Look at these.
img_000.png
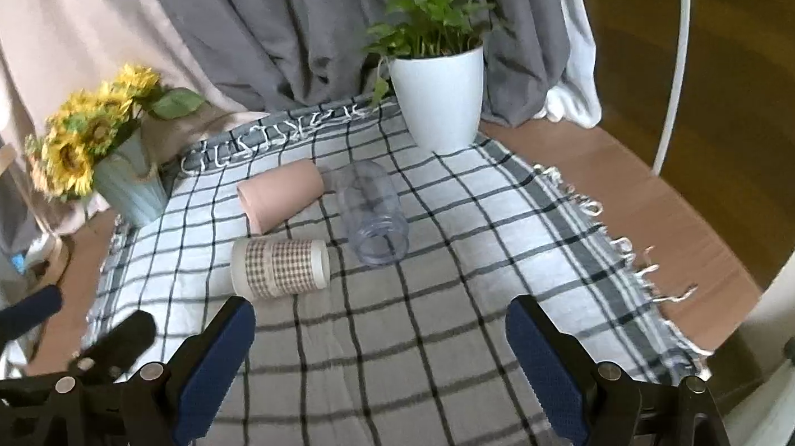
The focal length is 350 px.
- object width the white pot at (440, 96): 0.122 metres
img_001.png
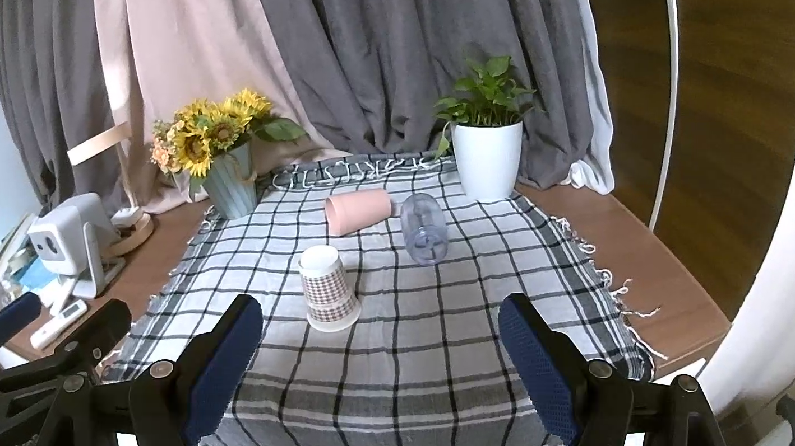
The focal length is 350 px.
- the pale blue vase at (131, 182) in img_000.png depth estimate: 0.476 metres
